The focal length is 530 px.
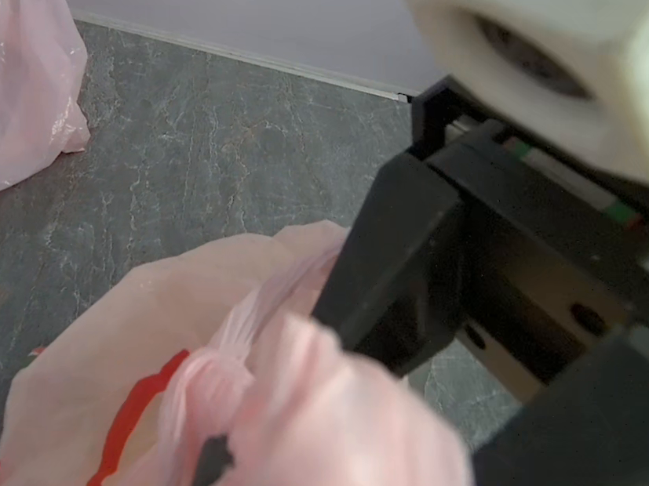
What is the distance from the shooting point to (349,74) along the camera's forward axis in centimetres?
63.8

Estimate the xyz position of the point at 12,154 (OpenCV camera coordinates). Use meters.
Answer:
(-0.229, -0.060, 0.349)

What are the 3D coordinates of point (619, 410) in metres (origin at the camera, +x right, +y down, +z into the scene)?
(0.044, 0.023, 0.095)

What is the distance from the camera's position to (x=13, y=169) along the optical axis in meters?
0.35

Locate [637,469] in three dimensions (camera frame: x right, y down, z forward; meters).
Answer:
(0.044, 0.030, 0.091)

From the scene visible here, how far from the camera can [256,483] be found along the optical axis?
0.08m

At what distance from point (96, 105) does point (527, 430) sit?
0.47 m

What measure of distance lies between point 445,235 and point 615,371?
0.115 ft

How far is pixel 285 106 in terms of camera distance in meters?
0.54

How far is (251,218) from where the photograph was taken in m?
0.45

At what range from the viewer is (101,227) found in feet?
1.30

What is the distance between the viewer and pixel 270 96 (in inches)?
21.20

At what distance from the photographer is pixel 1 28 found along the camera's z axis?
1.299 ft

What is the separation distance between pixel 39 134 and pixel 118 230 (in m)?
0.09

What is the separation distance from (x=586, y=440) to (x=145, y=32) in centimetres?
57.5

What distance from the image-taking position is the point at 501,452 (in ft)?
0.33

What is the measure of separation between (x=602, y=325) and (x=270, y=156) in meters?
0.40
